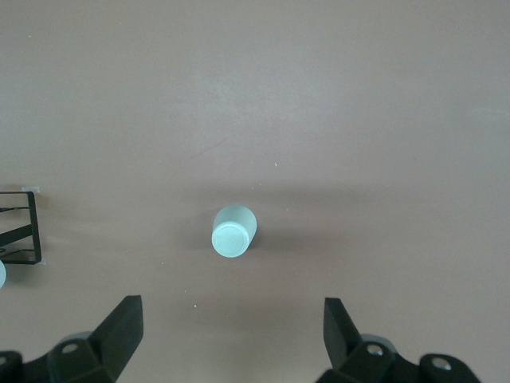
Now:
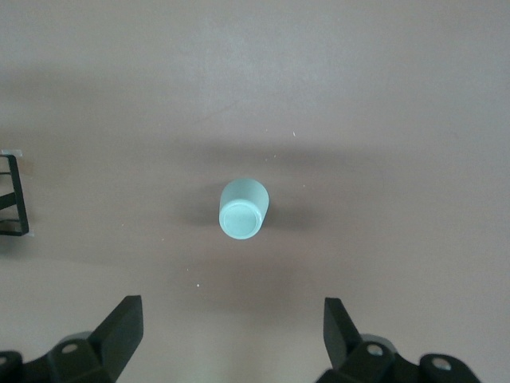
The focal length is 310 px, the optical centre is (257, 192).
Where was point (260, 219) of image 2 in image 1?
[248, 238]
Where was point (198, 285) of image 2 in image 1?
[195, 305]
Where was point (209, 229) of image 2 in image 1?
[205, 252]
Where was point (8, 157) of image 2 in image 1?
[27, 193]
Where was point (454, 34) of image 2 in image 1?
[403, 78]
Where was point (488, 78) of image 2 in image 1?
[436, 112]
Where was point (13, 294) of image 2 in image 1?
[23, 321]
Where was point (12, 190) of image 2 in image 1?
[29, 222]
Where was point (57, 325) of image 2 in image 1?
hidden
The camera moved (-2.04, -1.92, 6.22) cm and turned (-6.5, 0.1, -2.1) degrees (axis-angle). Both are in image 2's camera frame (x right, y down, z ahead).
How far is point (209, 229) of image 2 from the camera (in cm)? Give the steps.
Same point in image 1: (205, 252)
Lens distortion: small
Without the rotation = (205, 252) rotated by (6.5, -0.1, 2.1) degrees = (204, 214)
Disparity in y = 214 − 229 = -15 px
Pixels from centre = 214 − 192 = 22 px
Depth = (focal length × move down − pixels from centre × move ahead) ÷ disparity = (310 × (-1.92) − 22 × 6.22) ÷ (-15) = (-595.2 − 136.84) ÷ (-15) = -732.04 ÷ (-15) = 48.8 cm
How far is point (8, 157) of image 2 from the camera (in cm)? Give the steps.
Same point in image 1: (27, 193)
Lens distortion: small
Without the rotation = (27, 193) rotated by (6.5, -0.1, 2.1) degrees = (25, 149)
Disparity in x = 25 − 8 = 17 px
Pixels from centre = 25 − 257 = -232 px
Depth = (focal length × move right − pixels from centre × move ahead) ÷ disparity = (310 × (-2.04) − (-232) × 6.22) ÷ 17 = (-632.4 − (-1443.04)) ÷ 17 = 810.64 ÷ 17 = 47.7 cm
